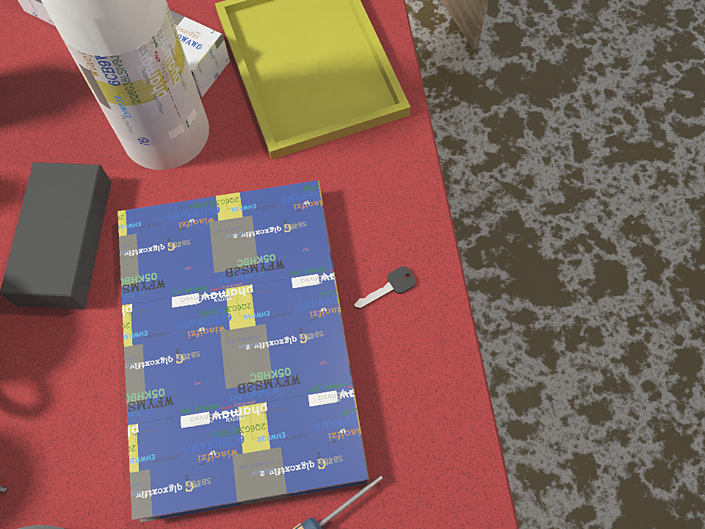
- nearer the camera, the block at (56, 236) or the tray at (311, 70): The block.
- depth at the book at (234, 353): 56.0 cm.
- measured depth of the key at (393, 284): 59.7 cm.
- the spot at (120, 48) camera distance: 50.6 cm.
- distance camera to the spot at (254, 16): 70.7 cm.
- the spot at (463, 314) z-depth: 59.0 cm.
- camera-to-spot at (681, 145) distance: 164.5 cm.
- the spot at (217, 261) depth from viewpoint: 58.9 cm.
